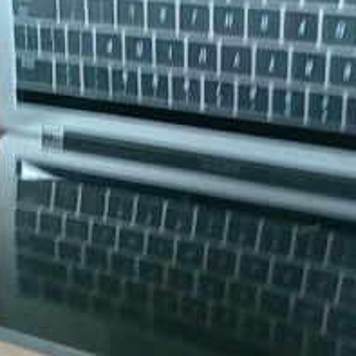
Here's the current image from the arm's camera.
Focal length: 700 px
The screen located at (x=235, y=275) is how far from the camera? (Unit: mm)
206mm.
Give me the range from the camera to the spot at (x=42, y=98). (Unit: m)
0.415m.
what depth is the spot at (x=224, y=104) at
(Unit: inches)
13.9in.
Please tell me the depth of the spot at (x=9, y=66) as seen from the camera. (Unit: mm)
421mm.
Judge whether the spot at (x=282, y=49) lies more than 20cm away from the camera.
Yes.
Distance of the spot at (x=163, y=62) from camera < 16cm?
No.
